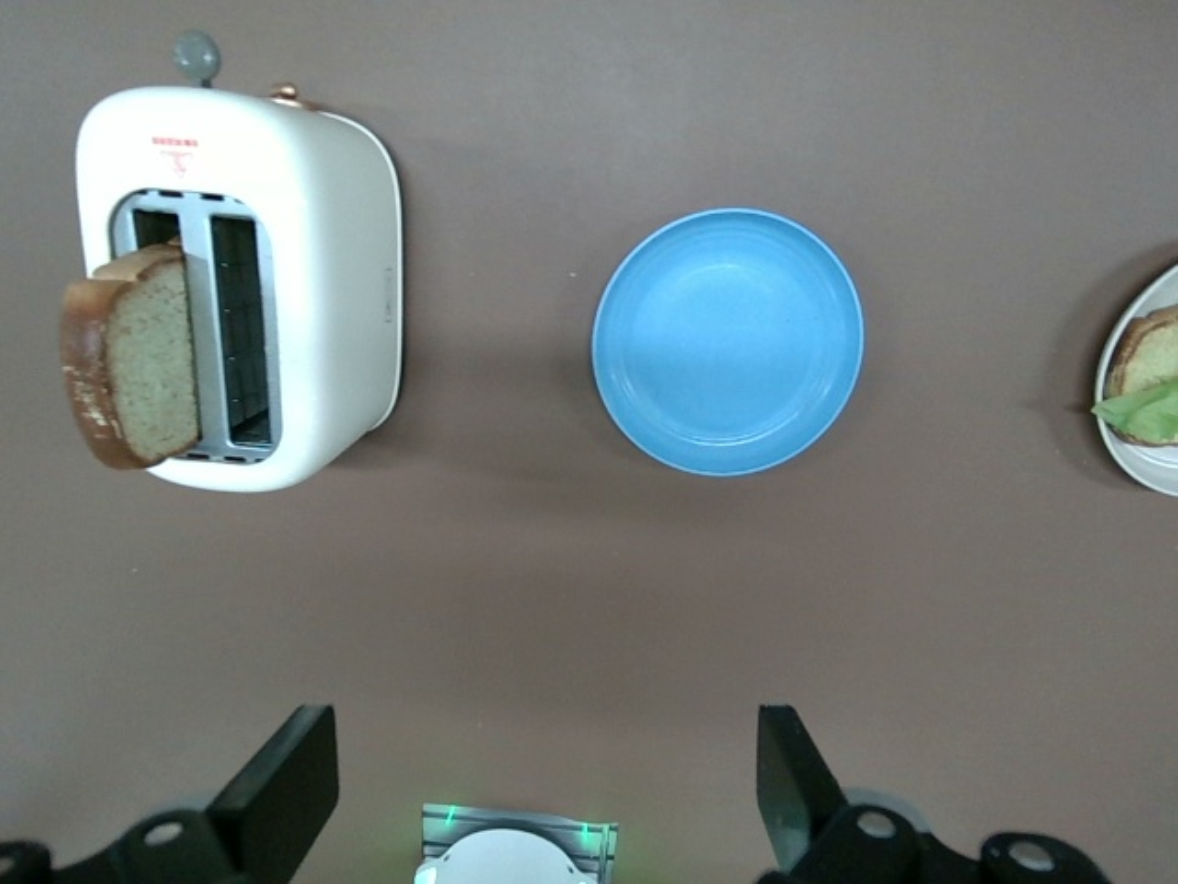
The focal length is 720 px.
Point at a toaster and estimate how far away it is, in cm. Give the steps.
Pixel: (277, 192)
Edge pixels: (240, 94), (240, 490)
Apparent span = 490 - 94 = 396 px
Physical span ~ 21.7 cm
Distance from the camera = focal length * physical span / apparent span = 720 * 21.7 / 396 = 39.5 cm
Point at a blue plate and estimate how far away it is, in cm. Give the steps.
Pixel: (729, 321)
Edge pixels: (593, 341), (862, 341)
Apparent span = 862 - 593 = 269 px
Physical span ~ 19.8 cm
Distance from the camera = focal length * physical span / apparent span = 720 * 19.8 / 269 = 53.0 cm
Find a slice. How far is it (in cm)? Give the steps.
Pixel: (129, 363)
Edge pixels: (118, 258), (137, 467)
Apparent span = sqrt((137 - 118)**2 + (467 - 258)**2) = 210 px
Physical span ~ 10.5 cm
Distance from the camera = focal length * physical span / apparent span = 720 * 10.5 / 210 = 36.0 cm
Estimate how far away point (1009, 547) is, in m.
0.59
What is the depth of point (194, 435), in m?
0.41
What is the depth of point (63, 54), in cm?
49.9
